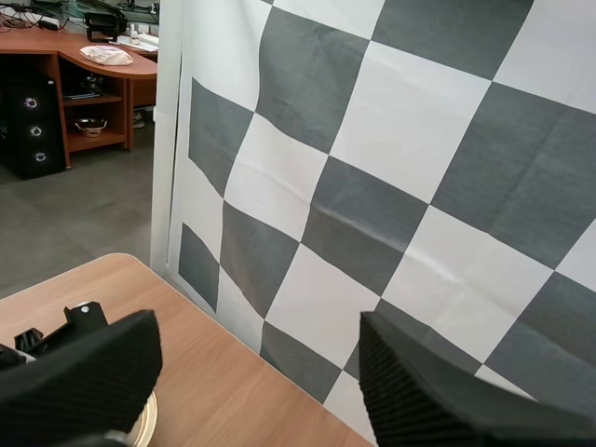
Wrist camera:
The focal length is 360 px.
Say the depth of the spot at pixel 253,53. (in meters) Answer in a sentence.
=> The spot at pixel 253,53 sits 0.531 m from the camera.
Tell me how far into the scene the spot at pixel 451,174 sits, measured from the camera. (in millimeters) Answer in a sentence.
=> Looking through the camera, the spot at pixel 451,174 is about 432 mm away.
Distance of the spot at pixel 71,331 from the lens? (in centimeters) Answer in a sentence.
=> Measured from the camera, the spot at pixel 71,331 is 35.2 cm away.
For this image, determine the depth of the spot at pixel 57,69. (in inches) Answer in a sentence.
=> In camera coordinates, the spot at pixel 57,69 has a depth of 75.2 in.
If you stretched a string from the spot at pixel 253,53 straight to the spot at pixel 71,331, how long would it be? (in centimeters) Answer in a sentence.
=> The segment joining the spot at pixel 253,53 and the spot at pixel 71,331 has a length of 43.1 cm.
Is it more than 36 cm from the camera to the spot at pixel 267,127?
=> Yes.
